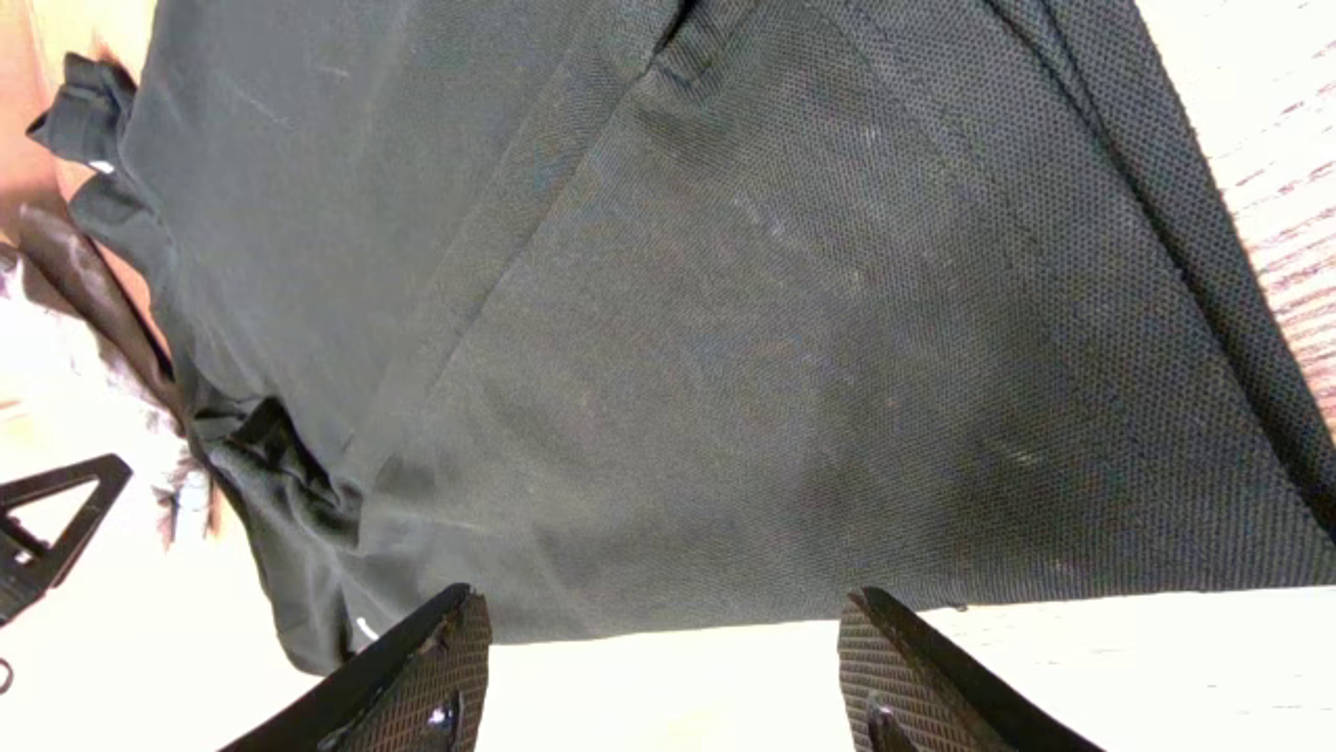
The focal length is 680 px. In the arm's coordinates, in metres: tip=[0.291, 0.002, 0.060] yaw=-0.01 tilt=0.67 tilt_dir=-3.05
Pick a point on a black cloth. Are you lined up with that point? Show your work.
Black cloth: at (706, 312)
Spot straight below the gripper: (868, 417)
Offset right in the picture ≈ -0.043 m
Offset up in the picture ≈ 0.013 m
Picture right, in the arm's axes = (cos(yaw), sin(yaw)) = (cos(-0.01), sin(-0.01)) = (1.000, -0.010)
Picture up, in the arm's axes = (-sin(yaw), cos(yaw)) = (0.010, 1.000)
Move = offset right × picture right + offset up × picture up = -0.043 × (1.000, -0.010) + 0.013 × (0.010, 1.000) = (-0.043, 0.013) m
Target = tip + move = (0.291, 0.002) + (-0.043, 0.013) = (0.248, 0.015) m
Distance to move = √((-0.043)² + 0.013²) = 0.045 m
Lined up (within 0.02 m)? 0.045 ≥ 0.02, so no
